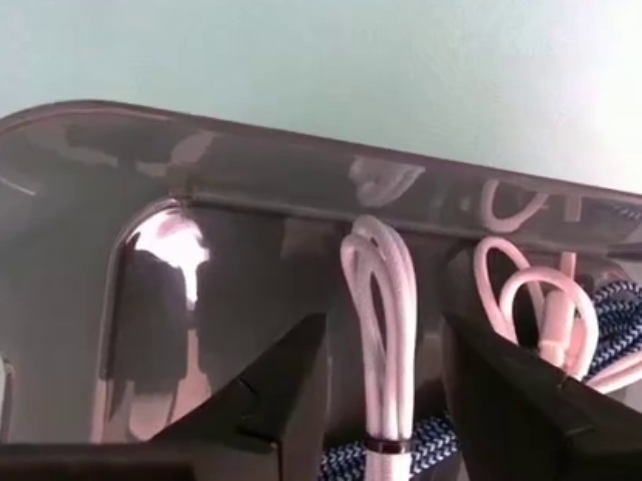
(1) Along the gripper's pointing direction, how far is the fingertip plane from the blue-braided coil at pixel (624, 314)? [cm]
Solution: 4.4
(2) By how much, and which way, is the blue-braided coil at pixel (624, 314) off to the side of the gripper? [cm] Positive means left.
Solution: -7.6
